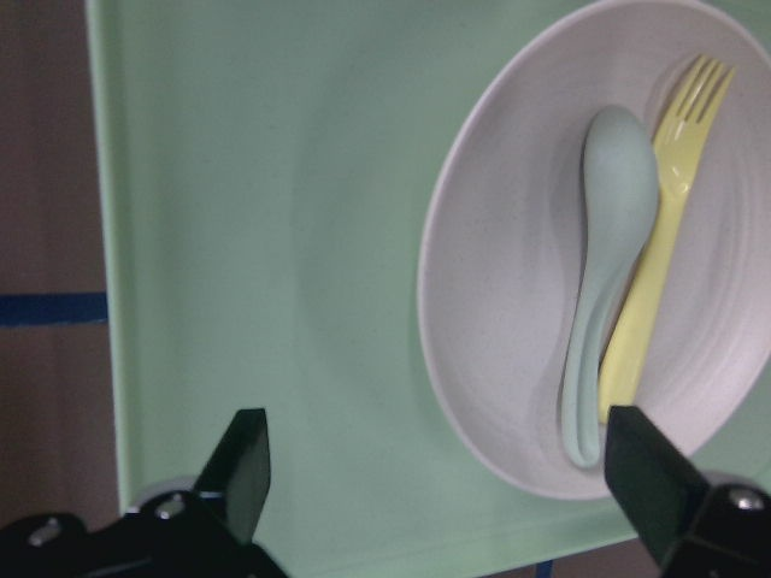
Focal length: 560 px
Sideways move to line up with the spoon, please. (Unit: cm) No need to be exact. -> 7 centimetres right
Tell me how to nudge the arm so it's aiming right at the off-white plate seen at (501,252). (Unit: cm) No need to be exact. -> 3 centimetres right, 4 centimetres up
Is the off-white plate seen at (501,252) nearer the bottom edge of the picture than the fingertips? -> no
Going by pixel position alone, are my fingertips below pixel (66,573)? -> no
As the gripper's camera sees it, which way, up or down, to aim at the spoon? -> up
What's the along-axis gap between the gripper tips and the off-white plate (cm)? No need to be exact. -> approx. 6 centimetres
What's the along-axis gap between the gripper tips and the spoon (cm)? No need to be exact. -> approx. 7 centimetres
